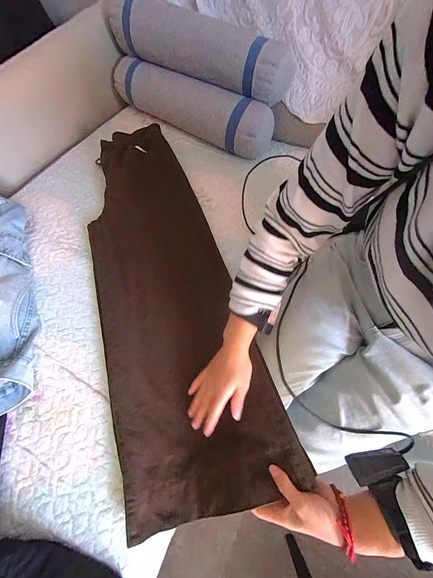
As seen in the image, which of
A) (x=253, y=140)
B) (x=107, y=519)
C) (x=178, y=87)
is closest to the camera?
(x=107, y=519)

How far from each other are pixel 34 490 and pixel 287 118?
1094 mm

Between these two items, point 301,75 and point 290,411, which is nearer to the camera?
point 290,411

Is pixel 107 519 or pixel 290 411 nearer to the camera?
pixel 107 519

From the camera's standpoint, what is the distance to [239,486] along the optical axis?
0.338 m

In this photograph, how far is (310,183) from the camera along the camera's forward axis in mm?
254

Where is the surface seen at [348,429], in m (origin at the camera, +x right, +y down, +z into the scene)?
(0.242, 0.257, 0.412)

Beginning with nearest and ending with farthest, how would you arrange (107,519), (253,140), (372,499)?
(372,499) → (107,519) → (253,140)

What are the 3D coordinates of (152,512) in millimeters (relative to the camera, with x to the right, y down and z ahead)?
(-99, 346, 347)

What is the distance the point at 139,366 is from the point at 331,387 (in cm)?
37.3

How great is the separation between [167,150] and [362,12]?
22.72 inches

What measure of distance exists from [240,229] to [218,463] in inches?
19.31

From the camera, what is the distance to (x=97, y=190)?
638mm

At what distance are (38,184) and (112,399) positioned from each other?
2.210 ft

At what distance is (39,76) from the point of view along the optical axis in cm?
68.6

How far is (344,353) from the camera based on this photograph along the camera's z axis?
1.388 ft

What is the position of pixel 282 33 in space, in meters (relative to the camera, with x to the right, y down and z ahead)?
(0.188, -0.725, 0.637)

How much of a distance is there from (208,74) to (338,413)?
96.6 cm

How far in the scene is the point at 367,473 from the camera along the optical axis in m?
0.306

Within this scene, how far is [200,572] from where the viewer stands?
24.51 inches

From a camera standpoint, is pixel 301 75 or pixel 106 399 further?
pixel 301 75

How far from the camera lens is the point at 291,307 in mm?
441

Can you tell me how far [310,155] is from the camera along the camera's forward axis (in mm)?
247
